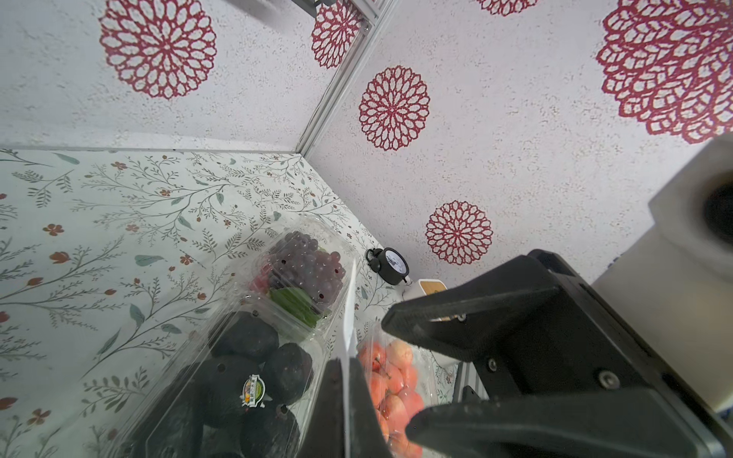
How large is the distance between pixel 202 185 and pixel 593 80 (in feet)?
2.627

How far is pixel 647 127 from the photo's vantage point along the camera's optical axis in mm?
492

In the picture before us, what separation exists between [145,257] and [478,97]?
729mm

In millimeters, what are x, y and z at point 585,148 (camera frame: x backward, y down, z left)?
(-543, -156, -504)

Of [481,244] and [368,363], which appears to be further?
[481,244]

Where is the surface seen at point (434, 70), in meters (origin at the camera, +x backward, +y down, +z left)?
(-0.657, -0.377, -0.220)

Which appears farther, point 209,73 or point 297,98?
point 297,98

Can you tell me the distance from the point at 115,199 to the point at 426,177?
66.1cm

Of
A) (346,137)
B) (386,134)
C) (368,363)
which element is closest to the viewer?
(368,363)

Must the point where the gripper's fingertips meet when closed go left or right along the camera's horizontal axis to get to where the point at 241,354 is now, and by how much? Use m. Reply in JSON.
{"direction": "left", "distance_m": 0.117}

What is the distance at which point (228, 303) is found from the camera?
367mm

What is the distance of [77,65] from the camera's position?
35.0 centimetres

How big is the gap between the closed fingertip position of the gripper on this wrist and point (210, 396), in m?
0.202

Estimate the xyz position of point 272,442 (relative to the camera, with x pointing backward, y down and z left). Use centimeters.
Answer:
(-21.8, 17.3, 6.5)

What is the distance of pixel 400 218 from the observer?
30.70 inches

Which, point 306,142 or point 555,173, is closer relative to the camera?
point 555,173

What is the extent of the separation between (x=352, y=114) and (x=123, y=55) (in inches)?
21.38

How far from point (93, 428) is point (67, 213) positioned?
241mm

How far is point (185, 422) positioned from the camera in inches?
8.03

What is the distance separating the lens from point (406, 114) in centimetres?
71.2

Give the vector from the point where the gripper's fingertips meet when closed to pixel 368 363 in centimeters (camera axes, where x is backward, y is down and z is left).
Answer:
(-28.7, 14.1, -2.9)

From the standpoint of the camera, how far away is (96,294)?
0.933 feet

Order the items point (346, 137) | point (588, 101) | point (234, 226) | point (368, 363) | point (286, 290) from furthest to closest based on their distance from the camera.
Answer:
point (346, 137) > point (588, 101) > point (234, 226) > point (368, 363) > point (286, 290)

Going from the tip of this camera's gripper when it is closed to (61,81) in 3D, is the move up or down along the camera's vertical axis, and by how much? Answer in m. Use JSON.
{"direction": "up", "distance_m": 0.238}

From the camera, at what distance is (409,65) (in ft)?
2.242

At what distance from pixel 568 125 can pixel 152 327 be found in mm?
808

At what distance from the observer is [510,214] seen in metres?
0.633
